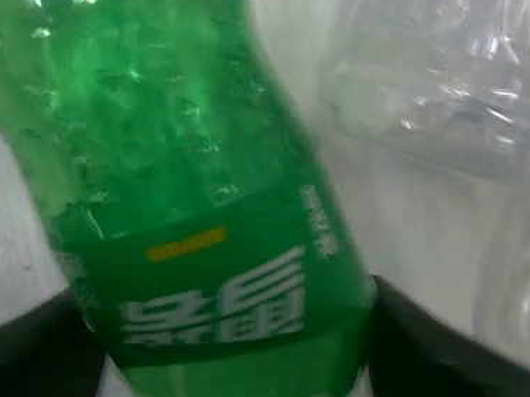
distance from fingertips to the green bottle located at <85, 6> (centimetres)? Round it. 8 centimetres
